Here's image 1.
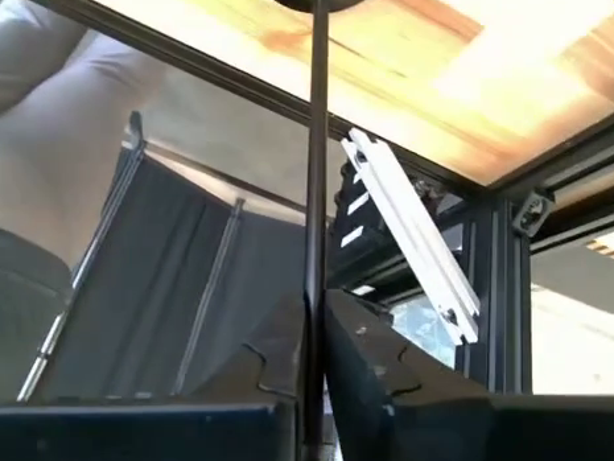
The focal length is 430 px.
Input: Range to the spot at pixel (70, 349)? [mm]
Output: Close to 1509 mm.
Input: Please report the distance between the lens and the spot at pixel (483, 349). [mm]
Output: The spot at pixel (483, 349) sits about 258 mm away.
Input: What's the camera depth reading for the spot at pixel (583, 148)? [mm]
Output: The depth is 251 mm.
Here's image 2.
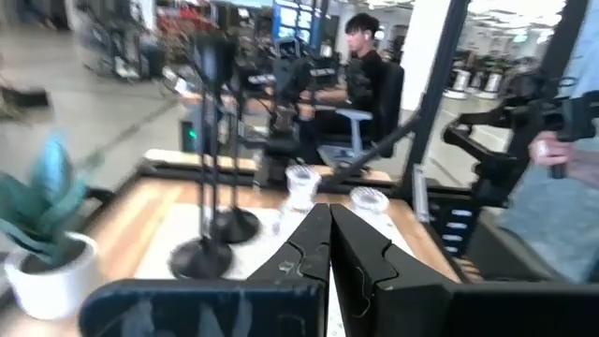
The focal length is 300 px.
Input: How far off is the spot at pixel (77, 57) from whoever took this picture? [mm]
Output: Roughly 5096 mm from the viewpoint.
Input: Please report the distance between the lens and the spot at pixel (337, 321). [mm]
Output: Around 293 mm.
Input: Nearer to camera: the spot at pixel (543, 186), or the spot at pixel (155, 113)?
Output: The spot at pixel (543, 186).
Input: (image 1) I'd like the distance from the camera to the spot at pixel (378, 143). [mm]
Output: Approximately 290 mm.
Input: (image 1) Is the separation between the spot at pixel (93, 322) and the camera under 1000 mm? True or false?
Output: false
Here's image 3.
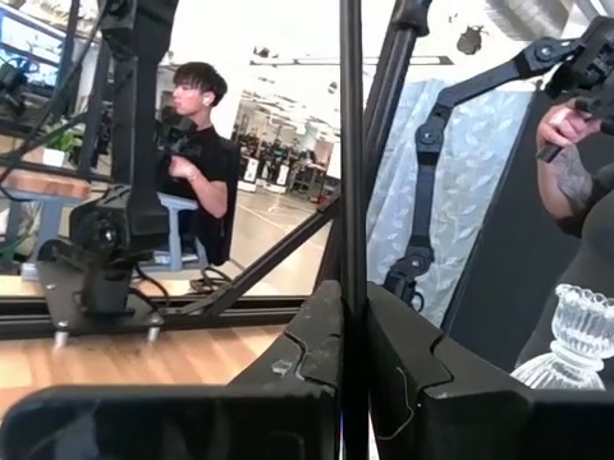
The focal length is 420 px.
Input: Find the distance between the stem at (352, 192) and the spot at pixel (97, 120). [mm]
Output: Roughly 1604 mm.
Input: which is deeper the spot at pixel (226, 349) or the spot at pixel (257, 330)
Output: The spot at pixel (257, 330) is farther.
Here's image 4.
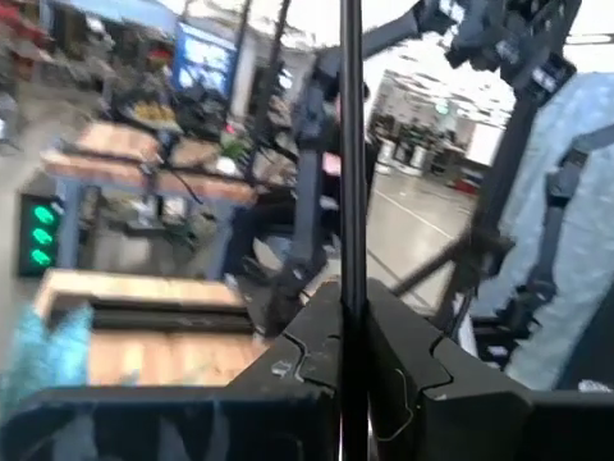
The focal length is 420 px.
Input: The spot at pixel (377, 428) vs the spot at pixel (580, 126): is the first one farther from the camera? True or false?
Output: false
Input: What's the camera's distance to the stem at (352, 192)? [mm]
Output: The camera is 93 mm from the stem at (352, 192).
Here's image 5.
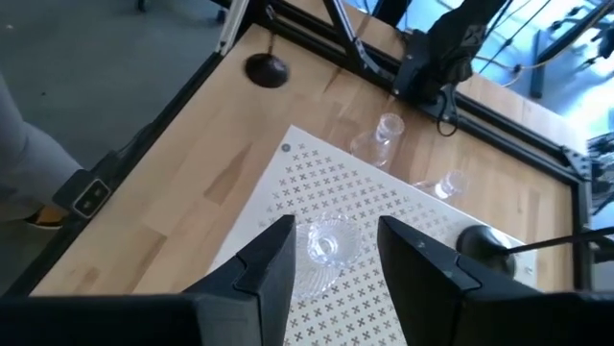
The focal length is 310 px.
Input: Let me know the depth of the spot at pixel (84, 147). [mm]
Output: Roughly 1252 mm from the viewpoint.
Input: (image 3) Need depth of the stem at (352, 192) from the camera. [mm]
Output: About 95 mm from the camera.
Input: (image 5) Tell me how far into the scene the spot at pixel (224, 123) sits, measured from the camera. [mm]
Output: It's about 502 mm away.
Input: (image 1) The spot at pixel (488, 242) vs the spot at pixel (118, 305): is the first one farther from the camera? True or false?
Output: false
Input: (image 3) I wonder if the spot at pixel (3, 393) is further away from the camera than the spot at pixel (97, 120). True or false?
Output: false
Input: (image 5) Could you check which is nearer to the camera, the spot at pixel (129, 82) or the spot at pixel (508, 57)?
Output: The spot at pixel (129, 82) is closer.
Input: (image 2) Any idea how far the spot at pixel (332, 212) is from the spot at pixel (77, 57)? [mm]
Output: About 6588 mm.
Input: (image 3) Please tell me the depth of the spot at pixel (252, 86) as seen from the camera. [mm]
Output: The spot at pixel (252, 86) sits about 4631 mm away.
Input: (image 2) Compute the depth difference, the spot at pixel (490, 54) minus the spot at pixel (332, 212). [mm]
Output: The spot at pixel (490, 54) is 3736 mm farther back.
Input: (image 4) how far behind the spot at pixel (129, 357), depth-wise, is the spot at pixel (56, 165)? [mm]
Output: It's 800 mm farther away.
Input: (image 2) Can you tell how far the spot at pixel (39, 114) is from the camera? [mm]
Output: Maybe 3348 mm.
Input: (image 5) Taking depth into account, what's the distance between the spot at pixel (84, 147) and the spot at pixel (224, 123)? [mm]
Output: They're about 1085 mm apart.
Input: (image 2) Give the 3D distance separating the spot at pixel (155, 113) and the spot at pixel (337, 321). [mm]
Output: Around 4149 mm, point to point.
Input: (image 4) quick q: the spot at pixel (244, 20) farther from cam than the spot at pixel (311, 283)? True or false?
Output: true
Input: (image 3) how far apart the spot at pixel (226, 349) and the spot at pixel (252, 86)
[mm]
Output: It comes to 4467 mm.
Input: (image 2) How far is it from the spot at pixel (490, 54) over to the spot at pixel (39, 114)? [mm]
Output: ~5439 mm
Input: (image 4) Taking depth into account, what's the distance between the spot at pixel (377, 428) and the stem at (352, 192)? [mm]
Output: roughly 49 mm
